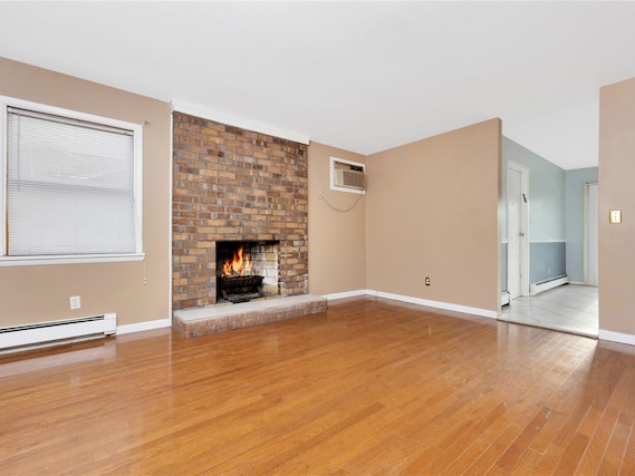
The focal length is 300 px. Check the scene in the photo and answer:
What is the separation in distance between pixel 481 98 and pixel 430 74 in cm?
86

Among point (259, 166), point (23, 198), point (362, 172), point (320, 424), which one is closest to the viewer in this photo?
point (320, 424)

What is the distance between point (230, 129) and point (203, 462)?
3550 millimetres

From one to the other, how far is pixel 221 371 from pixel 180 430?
0.72m

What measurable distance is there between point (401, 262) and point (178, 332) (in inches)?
132

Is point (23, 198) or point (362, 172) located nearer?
point (23, 198)

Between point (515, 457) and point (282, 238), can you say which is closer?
point (515, 457)

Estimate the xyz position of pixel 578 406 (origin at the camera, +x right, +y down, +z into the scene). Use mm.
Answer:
(1577, 1015, 1765)

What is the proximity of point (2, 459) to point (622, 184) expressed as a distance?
16.0 ft

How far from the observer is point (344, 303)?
470 centimetres

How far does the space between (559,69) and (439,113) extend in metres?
1.22

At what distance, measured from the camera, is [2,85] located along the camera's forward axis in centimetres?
271

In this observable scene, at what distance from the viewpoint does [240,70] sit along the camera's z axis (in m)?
2.84

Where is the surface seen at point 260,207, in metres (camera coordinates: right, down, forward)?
(-0.78, -0.42, 4.20)

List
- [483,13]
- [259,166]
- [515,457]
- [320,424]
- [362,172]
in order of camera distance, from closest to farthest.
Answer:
[515,457], [320,424], [483,13], [259,166], [362,172]

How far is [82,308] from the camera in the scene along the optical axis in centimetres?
302

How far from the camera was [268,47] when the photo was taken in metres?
2.47

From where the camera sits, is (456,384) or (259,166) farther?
(259,166)

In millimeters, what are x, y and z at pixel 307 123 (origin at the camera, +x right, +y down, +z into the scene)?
(-127, -1562, 4096)

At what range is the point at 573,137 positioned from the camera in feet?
14.6

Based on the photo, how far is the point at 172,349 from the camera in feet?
9.19

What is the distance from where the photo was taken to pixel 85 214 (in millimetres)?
3063

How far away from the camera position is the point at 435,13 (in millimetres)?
2053
